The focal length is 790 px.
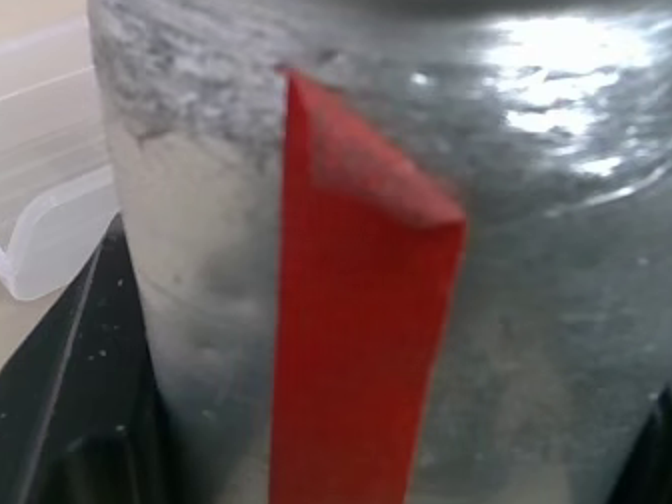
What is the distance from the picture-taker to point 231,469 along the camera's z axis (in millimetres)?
63

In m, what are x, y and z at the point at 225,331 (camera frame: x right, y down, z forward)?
(-0.008, 0.006, 0.056)

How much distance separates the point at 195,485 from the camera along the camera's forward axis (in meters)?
0.07

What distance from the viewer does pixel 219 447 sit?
6.2 cm

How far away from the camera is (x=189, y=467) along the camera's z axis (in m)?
0.07

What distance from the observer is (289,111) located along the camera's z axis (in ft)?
0.18

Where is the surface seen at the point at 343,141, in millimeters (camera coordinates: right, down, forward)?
(0, -8, 54)

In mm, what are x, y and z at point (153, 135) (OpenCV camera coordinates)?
(-13, -8, 56)

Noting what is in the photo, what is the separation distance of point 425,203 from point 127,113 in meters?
0.02

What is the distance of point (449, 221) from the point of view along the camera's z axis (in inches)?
2.18

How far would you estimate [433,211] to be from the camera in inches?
2.17

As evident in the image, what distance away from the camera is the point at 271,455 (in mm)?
59

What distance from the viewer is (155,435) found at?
64mm
